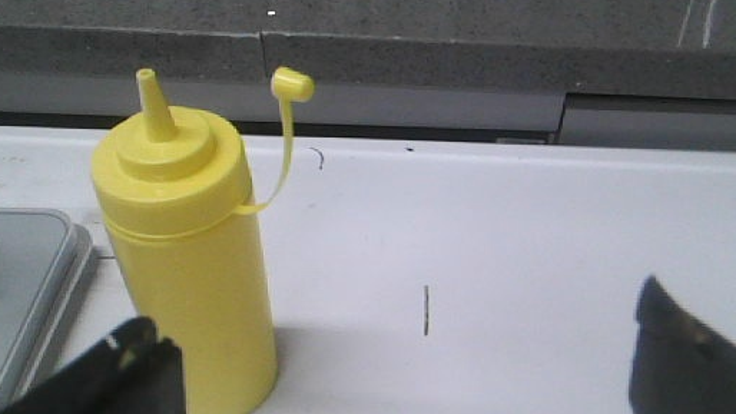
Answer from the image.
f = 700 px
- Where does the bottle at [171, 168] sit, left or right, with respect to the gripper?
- Left, judging by the image.
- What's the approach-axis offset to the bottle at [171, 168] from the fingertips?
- 15.4 cm forward.
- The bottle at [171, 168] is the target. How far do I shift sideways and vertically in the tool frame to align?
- Move 8.7 cm left and 2.3 cm down.
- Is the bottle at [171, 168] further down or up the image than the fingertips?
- In the image, the bottle at [171, 168] appears further up.
